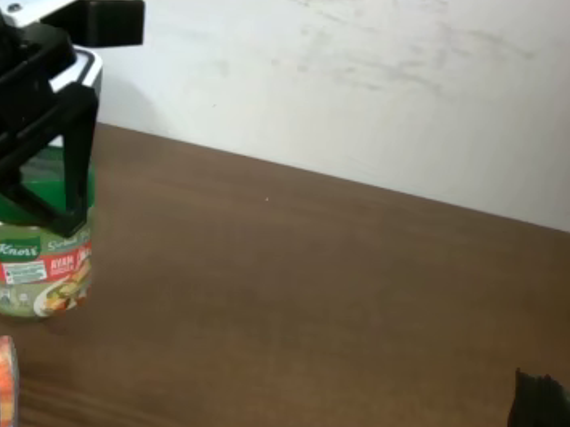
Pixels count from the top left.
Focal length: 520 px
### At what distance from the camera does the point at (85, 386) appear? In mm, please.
291

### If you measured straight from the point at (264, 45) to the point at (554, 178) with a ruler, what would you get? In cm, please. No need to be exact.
37

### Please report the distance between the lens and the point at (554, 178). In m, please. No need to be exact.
0.63

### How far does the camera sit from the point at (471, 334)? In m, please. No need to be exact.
0.43

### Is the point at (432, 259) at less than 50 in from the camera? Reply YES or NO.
YES

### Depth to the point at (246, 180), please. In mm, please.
575

